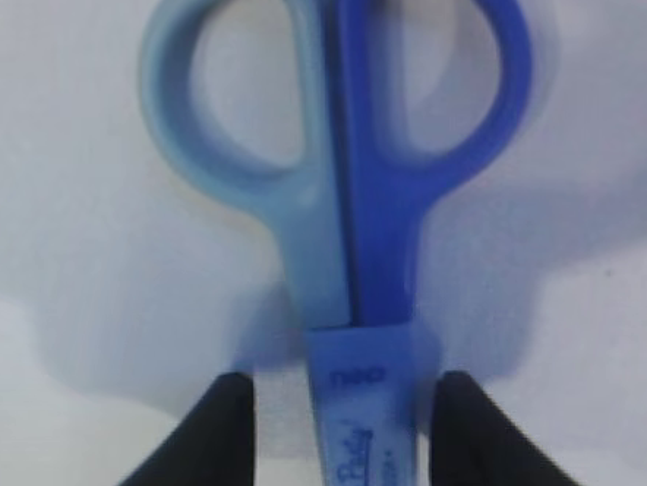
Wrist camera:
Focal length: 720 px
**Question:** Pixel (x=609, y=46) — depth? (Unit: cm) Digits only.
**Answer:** 10.2

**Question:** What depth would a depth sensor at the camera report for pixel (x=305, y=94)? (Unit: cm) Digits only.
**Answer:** 9.8

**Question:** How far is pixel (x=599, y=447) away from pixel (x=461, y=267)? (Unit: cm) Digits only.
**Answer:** 4.5

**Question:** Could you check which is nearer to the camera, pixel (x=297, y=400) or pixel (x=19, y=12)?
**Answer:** pixel (x=19, y=12)

